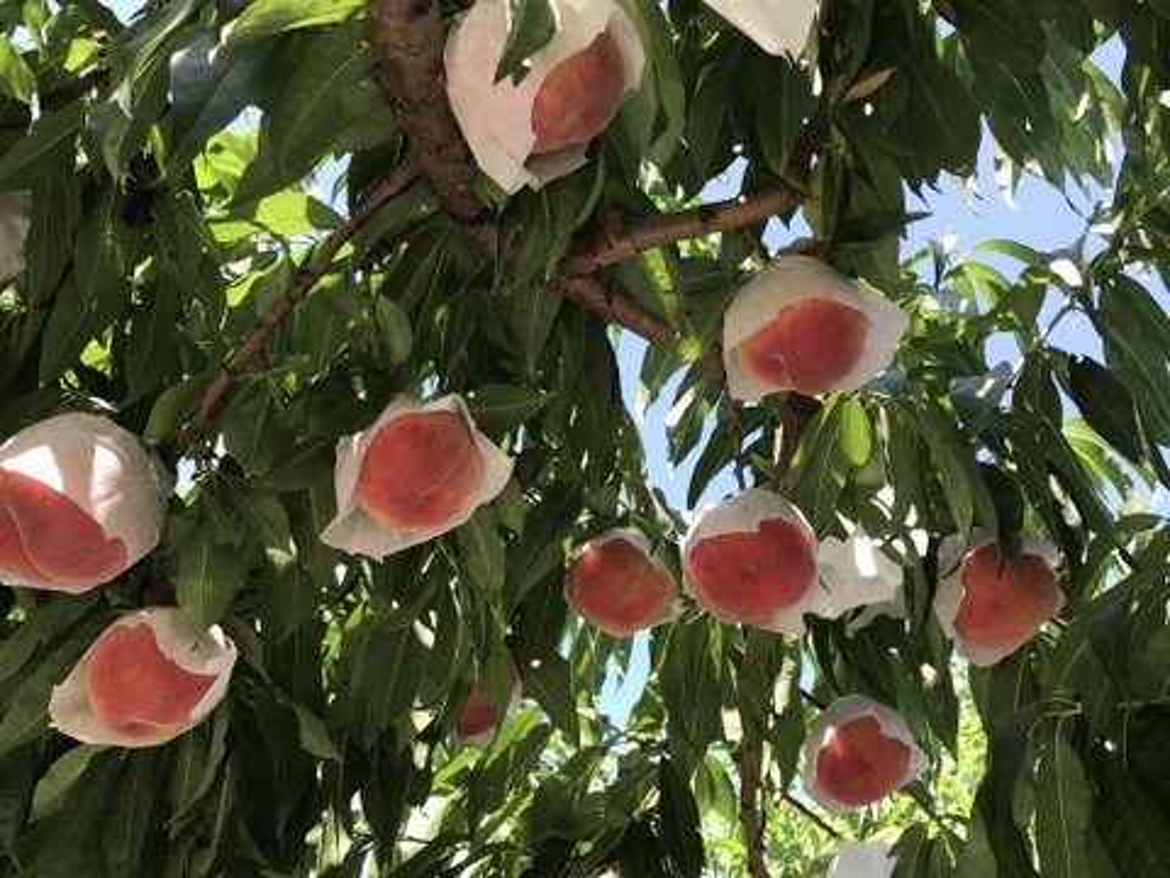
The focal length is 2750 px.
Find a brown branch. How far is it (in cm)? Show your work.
Pixel: (288, 306)
Opposite edges: (164, 459), (410, 157)
Size in the image = sqrt((410 - 164)**2 + (459 - 157)**2) = 390 px
True size ~ 23.1 cm
Depth = focal length * true size / size in the image = 2750 * 23.1 / 390 = 162.9 cm
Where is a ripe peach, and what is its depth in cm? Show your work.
Pixel: (808, 330)
Opposite edges: (725, 340), (907, 320)
Size in the image = sqrt((907 - 725)**2 + (340 - 320)**2) = 183 px
True size ~ 11.1 cm
Depth = focal length * true size / size in the image = 2750 * 11.1 / 183 = 166.8 cm
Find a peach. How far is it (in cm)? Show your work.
Pixel: (413, 476)
Opposite edges: (322, 535), (483, 435)
Size in the image = sqrt((483 - 322)**2 + (535 - 435)**2) = 190 px
True size ~ 10.9 cm
Depth = focal length * true size / size in the image = 2750 * 10.9 / 190 = 157.8 cm
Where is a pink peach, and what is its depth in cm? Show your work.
Pixel: (420, 471)
Opposite edges: (369, 513), (469, 430)
Size in the image = sqrt((469 - 369)**2 + (513 - 430)**2) = 130 px
True size ~ 7.5 cm
Depth = focal length * true size / size in the image = 2750 * 7.5 / 130 = 158.7 cm
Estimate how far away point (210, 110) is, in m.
1.47
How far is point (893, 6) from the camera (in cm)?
164.2
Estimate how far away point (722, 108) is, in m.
1.69
